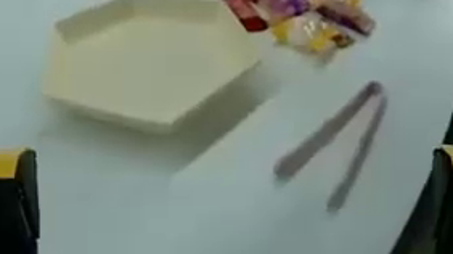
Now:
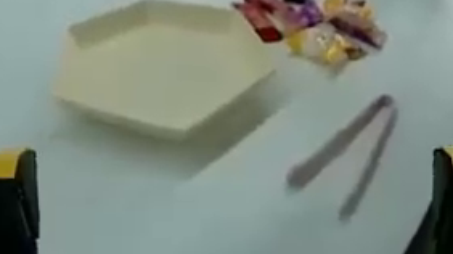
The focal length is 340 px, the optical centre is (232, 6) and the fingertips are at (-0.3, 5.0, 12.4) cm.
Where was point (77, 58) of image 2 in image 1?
[65, 54]
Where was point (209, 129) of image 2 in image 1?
[195, 122]
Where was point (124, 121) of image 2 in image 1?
[113, 117]
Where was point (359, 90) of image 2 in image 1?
[347, 78]
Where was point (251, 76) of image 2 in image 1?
[236, 66]
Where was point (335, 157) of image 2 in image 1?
[323, 147]
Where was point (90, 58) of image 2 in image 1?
[77, 53]
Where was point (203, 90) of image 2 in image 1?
[189, 83]
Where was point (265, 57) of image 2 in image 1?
[250, 46]
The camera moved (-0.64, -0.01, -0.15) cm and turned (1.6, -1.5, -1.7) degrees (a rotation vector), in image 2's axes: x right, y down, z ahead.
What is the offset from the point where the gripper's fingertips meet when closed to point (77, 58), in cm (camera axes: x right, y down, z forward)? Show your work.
Same point in image 1: (65, 54)
Lens distortion: too large to triangulate
Depth: about 32.4 cm
Right of the camera: about -16.1 cm
Down from the camera: about 5.4 cm
Offset = (right, down, depth) - fingertips = (-16.1, 5.4, 32.4) - (-0.3, 5.0, 12.4) = (-15.8, 0.4, 20.0) cm
Is that point where the fingertips would close? no
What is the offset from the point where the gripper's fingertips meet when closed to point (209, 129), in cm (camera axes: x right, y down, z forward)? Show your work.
Same point in image 1: (195, 122)
Lens distortion: small
Corrected for the turn = (195, 122) rotated by (-1.6, 1.5, 1.7) degrees = (200, 131)
Shift in x = 200 - 209 = -9 px, too small to triangulate
Depth: about 27.0 cm
Right of the camera: about -1.9 cm
Down from the camera: about 10.2 cm
Offset = (right, down, depth) - fingertips = (-1.9, 10.2, 27.0) - (-0.3, 5.0, 12.4) = (-1.6, 5.2, 14.6) cm
Is that point where the fingertips would close? no
